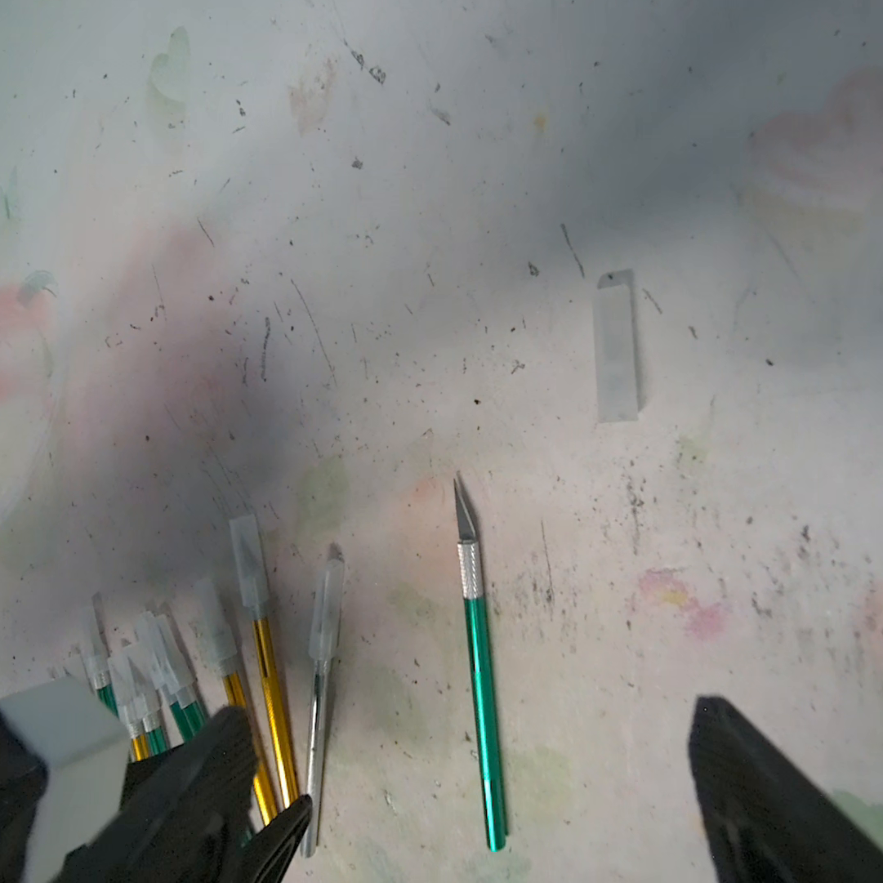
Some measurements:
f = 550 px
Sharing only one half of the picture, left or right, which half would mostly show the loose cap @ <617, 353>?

Right

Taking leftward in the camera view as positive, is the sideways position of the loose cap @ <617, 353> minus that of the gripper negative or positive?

Negative

